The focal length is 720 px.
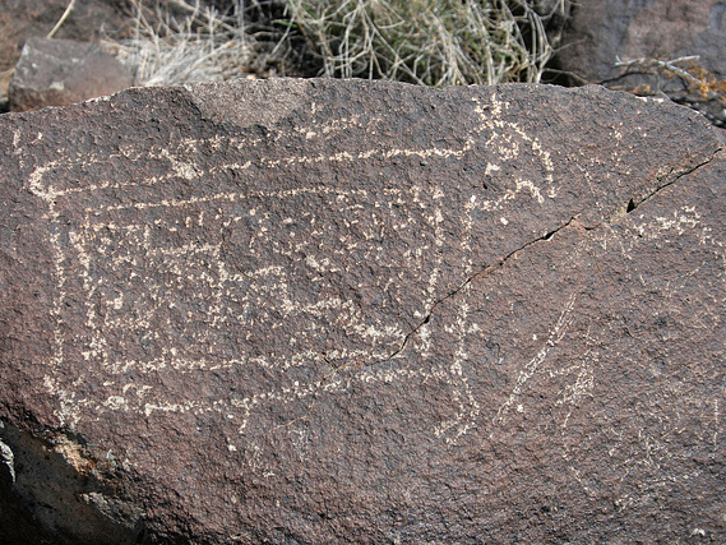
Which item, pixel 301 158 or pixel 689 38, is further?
pixel 689 38

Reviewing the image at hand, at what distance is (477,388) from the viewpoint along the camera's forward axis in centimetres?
146

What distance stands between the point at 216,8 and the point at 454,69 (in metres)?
1.15

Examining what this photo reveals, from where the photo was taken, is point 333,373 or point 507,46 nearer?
point 333,373

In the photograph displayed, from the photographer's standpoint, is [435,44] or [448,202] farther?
[435,44]

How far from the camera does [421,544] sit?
4.64ft

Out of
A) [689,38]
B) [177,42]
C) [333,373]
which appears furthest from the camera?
[177,42]

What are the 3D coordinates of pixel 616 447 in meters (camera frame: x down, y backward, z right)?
(0.36, -1.49, 0.52)

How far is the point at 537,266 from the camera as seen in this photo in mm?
1536

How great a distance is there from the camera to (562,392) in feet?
4.89

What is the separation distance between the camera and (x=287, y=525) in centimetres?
140

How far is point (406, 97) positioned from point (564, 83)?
4.20 ft

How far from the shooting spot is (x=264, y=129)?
5.26 feet

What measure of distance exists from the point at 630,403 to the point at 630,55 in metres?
1.51

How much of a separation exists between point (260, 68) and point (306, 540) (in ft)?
6.98

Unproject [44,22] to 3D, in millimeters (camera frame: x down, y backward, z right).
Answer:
(-1052, -2984, -1342)

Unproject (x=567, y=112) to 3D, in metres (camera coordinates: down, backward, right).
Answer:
(-0.36, -1.64, 0.46)

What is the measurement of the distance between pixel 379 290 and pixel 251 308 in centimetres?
27

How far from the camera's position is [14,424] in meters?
1.42

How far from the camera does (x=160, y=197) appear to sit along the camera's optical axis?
1.55 meters

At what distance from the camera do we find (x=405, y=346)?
147 cm

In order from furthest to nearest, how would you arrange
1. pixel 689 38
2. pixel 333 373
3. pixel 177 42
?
pixel 177 42, pixel 689 38, pixel 333 373

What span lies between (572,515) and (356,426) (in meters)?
0.48
